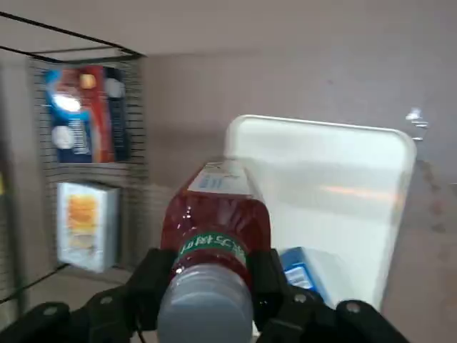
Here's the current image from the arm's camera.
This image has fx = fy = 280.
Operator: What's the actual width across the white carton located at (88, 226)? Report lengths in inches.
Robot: 4.5 inches.
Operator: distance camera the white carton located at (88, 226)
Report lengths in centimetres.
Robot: 49.6 centimetres.
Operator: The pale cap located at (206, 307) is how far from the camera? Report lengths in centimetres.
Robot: 9.6 centimetres.
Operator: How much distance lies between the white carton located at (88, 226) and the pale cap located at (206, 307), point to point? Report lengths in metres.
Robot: 0.473 metres.
